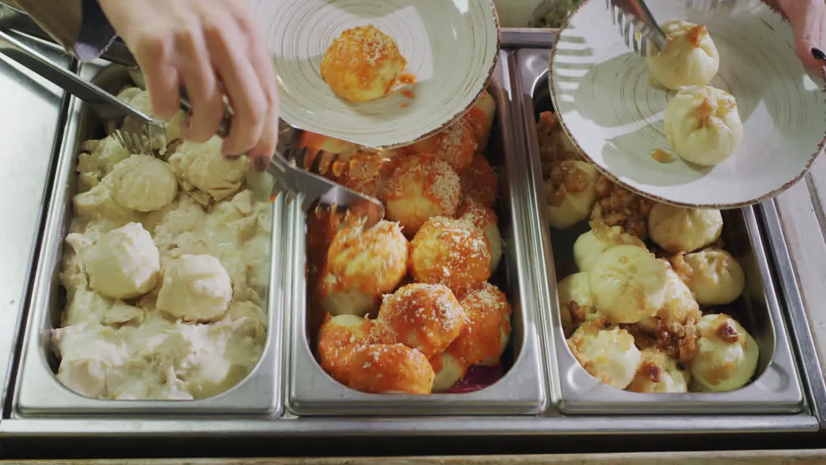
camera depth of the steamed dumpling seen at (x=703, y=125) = 0.584 m.
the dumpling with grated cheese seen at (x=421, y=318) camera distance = 0.559 m.
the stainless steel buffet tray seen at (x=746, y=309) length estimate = 0.303 m.
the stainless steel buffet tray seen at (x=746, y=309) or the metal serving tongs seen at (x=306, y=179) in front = The metal serving tongs.
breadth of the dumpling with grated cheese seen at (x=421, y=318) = 0.060 m.
